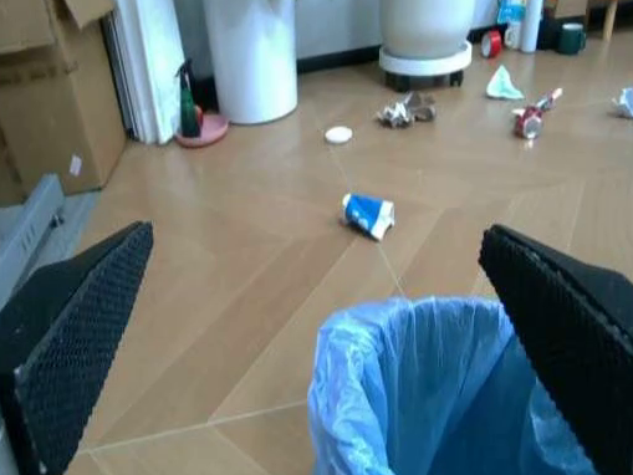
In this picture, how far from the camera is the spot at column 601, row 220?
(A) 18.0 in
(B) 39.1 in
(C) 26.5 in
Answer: B
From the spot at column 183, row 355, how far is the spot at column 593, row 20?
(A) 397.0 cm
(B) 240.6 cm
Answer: B
